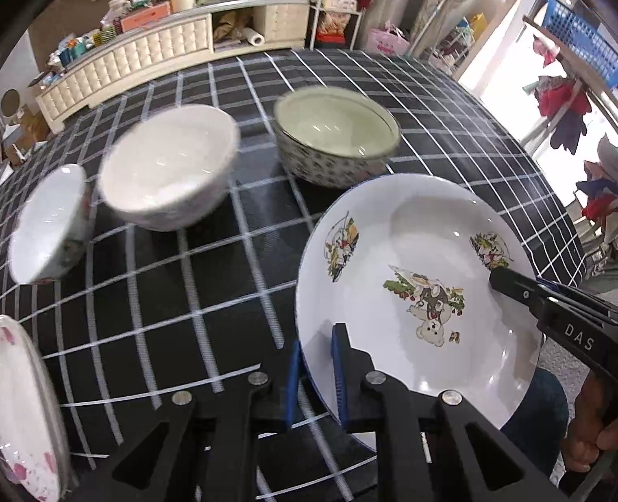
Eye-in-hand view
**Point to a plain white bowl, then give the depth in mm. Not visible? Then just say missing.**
(170, 162), 187 mm

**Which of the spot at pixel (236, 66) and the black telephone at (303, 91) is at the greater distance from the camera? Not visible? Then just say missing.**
missing

